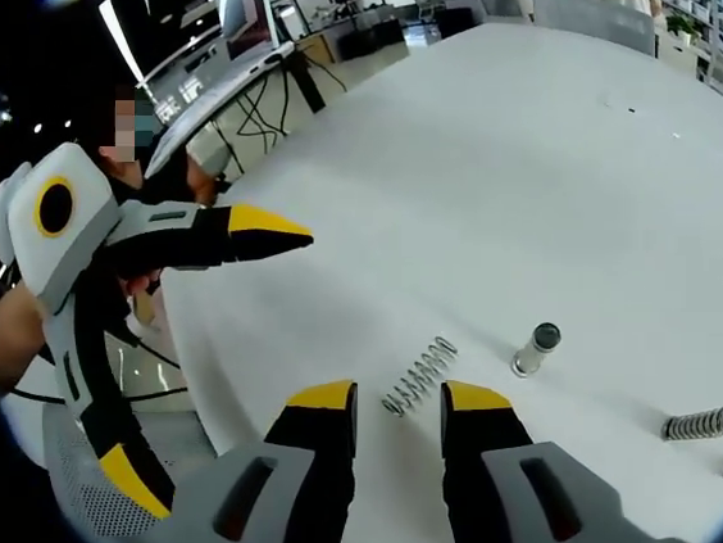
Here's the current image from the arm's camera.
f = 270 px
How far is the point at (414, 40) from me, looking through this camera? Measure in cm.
316.7
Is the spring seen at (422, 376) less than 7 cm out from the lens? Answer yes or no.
No.
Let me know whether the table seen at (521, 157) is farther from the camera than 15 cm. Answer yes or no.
Yes.
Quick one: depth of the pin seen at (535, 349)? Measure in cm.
8.5
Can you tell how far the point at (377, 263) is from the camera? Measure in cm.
20.5
